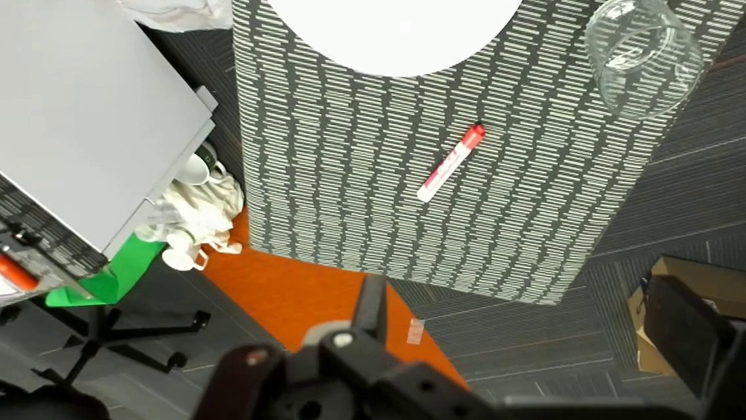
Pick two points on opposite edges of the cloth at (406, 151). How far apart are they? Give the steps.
True span ≈ 48.0 cm
Edges: (243, 151), (653, 151)
Span in the image = 653 - 243 = 410 px
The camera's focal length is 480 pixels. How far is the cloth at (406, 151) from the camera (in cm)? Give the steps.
Distance = focal length × true span / span in the image = 480 × 48.0 / 410 = 56.2 cm
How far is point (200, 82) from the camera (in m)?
1.14
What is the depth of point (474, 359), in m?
1.87
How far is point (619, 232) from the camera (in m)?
1.36
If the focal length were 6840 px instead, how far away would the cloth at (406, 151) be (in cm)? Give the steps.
Distance = focal length × true span / span in the image = 6840 × 48.0 / 410 = 800.8 cm
